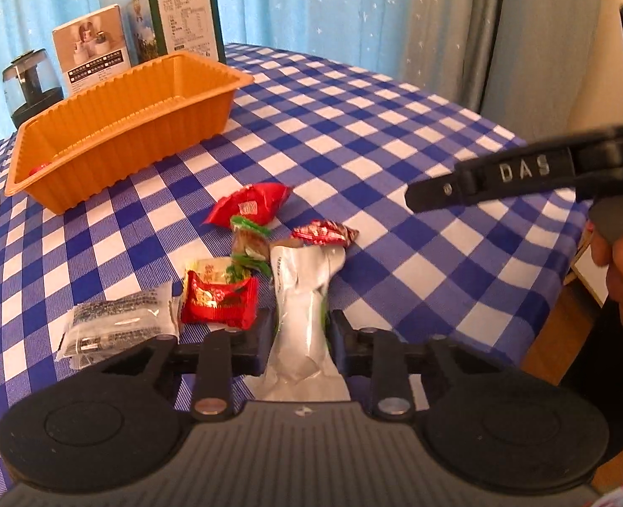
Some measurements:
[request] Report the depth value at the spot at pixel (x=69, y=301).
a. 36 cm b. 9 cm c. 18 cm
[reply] c
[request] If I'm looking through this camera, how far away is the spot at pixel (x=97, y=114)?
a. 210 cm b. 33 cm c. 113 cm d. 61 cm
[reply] b
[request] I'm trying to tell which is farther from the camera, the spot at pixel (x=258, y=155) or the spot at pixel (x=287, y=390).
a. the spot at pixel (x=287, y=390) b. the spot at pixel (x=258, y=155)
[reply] b
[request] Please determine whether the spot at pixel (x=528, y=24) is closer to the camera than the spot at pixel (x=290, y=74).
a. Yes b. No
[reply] b
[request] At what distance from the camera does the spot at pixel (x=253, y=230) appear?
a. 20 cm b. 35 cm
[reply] a
